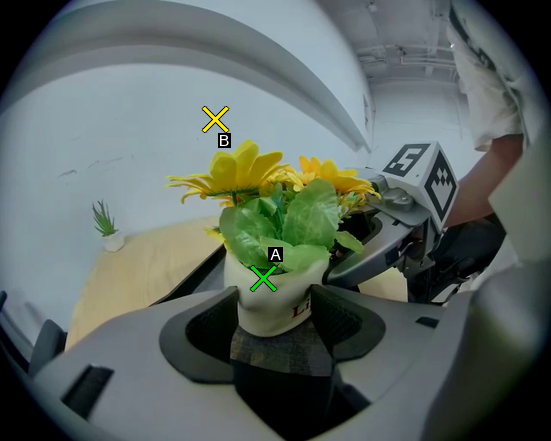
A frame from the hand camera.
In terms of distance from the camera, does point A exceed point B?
nope
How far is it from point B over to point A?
0.573 metres
